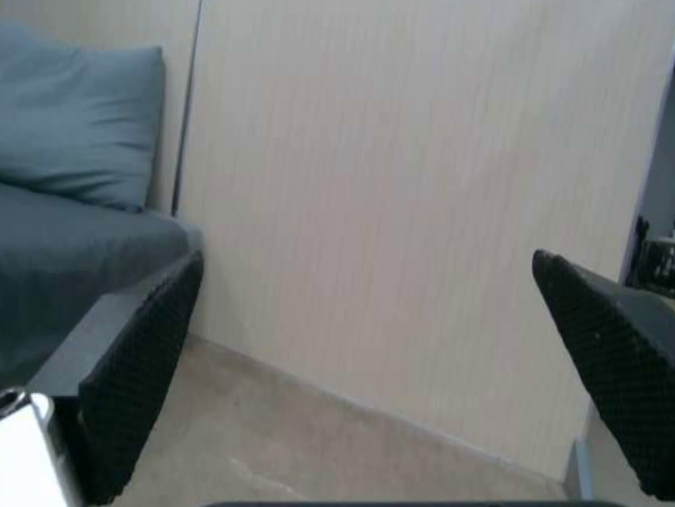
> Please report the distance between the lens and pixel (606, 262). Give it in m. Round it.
1.00 m.
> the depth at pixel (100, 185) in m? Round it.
1.11 m.
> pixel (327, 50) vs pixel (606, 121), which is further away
Pixel (327, 50).
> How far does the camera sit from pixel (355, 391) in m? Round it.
1.23 m.
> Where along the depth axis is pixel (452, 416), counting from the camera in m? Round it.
1.16 m.
